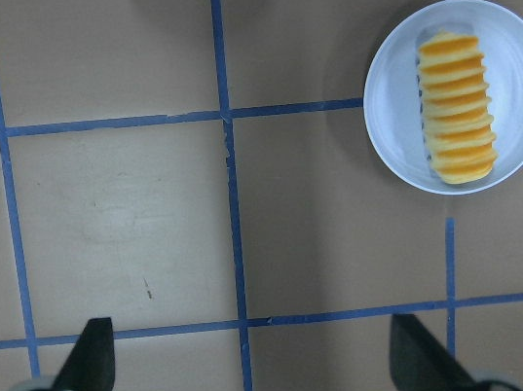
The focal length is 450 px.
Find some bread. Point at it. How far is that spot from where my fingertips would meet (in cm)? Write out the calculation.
Where the fingertips would meet: at (249, 325), depth ≈ 16.0 cm
Bread: at (459, 137), depth ≈ 44.9 cm
Forward = object depth − fingertip depth = 44.9 − 16.0 = 28.9 cm
Right of the fingertips ≈ 23.2 cm
Down from the fingertips ≈ -8.3 cm
Total distance = √(forward² + right² + down²) = √(28.9² + 23.2² + (-8.3)²) = 38.0 cm
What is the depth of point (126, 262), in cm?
50.4
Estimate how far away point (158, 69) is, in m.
0.475
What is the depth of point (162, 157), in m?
0.488
